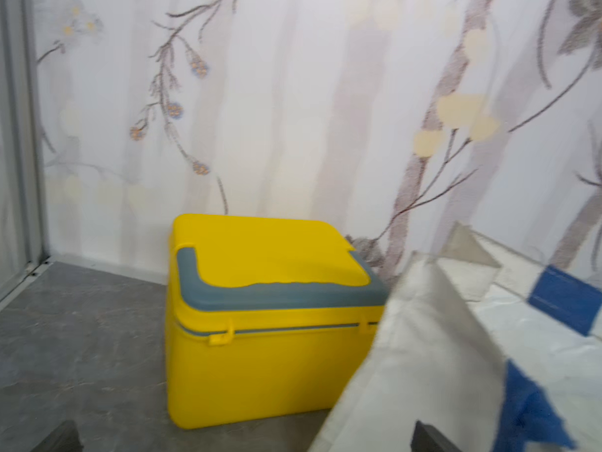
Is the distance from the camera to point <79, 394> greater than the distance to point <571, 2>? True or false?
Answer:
false
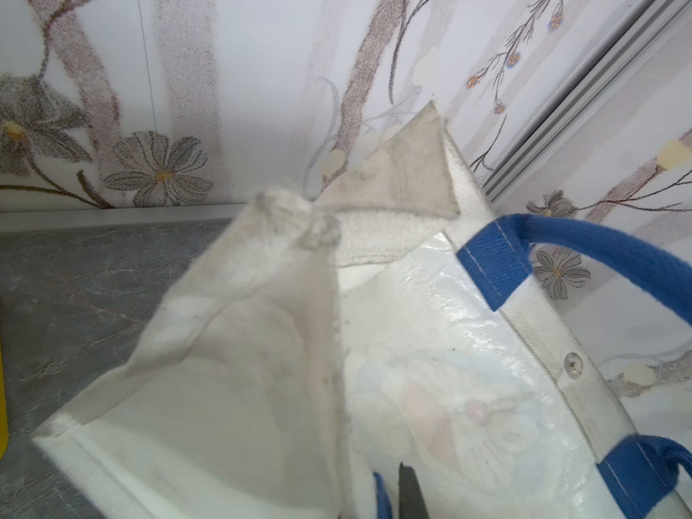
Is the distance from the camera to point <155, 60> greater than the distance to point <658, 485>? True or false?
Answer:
true
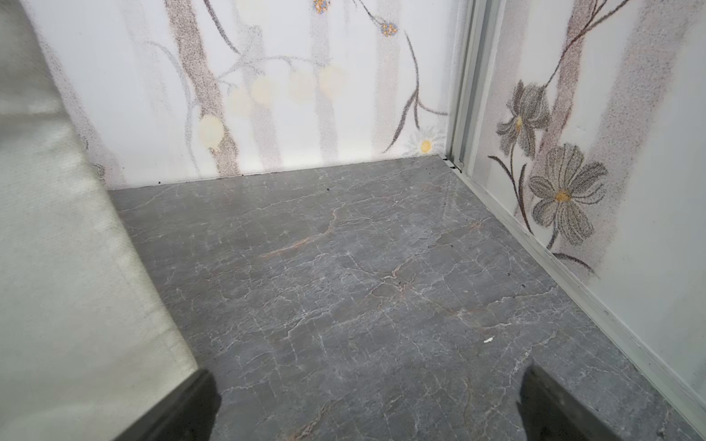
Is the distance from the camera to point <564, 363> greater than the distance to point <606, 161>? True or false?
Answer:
false
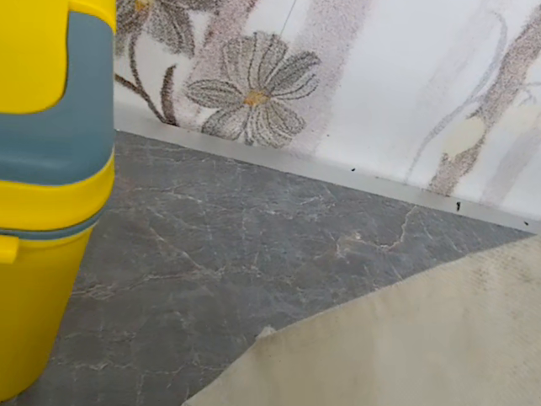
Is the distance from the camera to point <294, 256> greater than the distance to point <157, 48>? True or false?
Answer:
false
